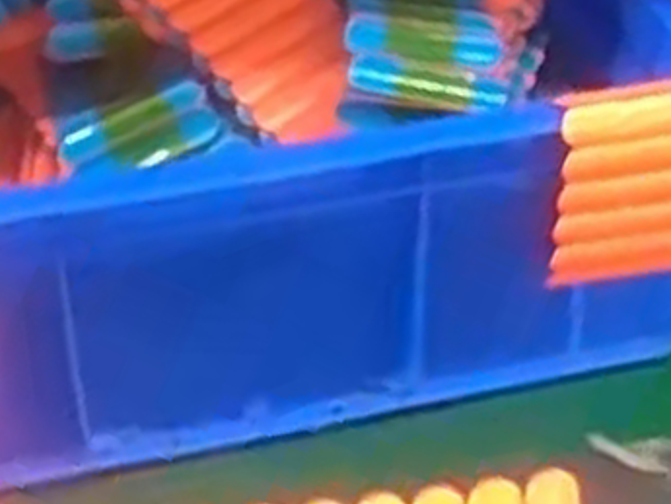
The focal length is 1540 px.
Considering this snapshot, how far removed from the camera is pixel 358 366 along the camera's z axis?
25.49 inches

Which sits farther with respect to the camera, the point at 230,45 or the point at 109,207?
the point at 230,45

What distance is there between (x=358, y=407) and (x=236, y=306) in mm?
81

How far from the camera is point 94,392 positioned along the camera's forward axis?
24.24 inches

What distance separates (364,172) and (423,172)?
2.2 cm

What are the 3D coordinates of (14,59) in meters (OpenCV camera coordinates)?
(-0.145, -0.087, 0.691)

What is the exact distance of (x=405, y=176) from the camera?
1.905 ft

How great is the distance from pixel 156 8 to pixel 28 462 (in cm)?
19.9

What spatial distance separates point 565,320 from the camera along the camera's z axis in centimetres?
65.4

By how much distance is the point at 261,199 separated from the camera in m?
0.58

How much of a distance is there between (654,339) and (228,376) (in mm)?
184

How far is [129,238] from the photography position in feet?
1.88

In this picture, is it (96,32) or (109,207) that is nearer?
(109,207)

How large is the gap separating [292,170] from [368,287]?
2.73 inches

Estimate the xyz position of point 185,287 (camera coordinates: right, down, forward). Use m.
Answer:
(-0.058, 0.013, 0.598)

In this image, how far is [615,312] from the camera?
0.66 metres

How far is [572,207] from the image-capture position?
59.6 cm

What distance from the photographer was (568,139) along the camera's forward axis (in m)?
0.58

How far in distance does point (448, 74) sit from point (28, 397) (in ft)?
0.69

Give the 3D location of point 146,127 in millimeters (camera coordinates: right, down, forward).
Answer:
(-78, -51, 633)

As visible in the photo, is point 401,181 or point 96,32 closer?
point 401,181
